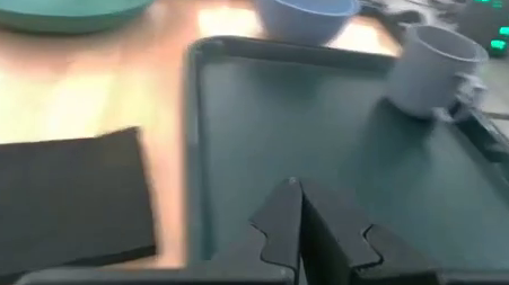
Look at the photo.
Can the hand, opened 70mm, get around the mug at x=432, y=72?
no
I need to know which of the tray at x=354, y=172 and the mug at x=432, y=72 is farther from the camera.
From the camera's viewpoint, the farther of the tray at x=354, y=172 and the mug at x=432, y=72 is the mug.
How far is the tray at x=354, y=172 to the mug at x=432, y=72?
The 3D distance between the tray at x=354, y=172 and the mug at x=432, y=72 comes to 15.9cm.
